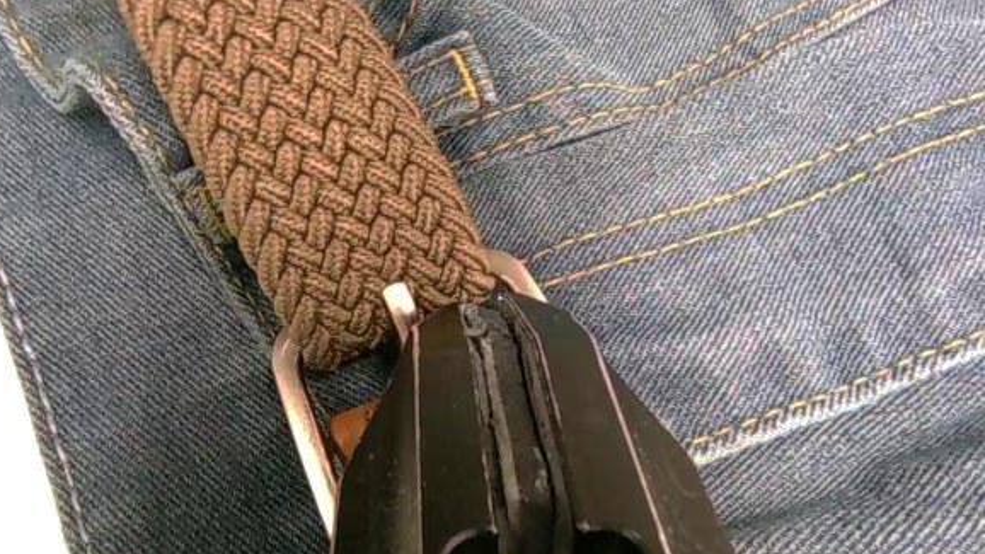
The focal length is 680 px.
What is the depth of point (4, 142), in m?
0.111
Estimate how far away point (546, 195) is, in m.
0.110
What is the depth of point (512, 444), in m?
0.064
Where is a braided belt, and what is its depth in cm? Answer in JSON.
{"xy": [278, 80], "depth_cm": 8.8}
